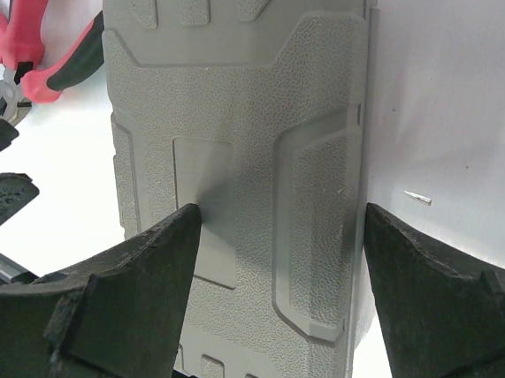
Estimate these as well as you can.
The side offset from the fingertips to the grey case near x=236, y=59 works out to 0.016 m to the left.
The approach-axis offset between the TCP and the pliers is 0.113 m.
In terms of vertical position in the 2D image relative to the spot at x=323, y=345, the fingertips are further up.
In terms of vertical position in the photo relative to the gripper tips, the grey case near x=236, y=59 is further up.
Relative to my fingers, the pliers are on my left.
